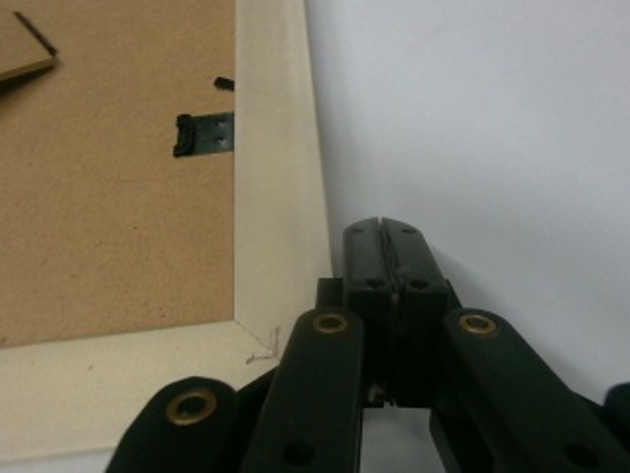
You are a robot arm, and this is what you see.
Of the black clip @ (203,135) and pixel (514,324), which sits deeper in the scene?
black clip @ (203,135)
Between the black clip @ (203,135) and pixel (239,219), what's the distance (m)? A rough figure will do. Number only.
0.04
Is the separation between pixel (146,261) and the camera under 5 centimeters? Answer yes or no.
no
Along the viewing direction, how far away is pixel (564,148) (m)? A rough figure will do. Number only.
0.13
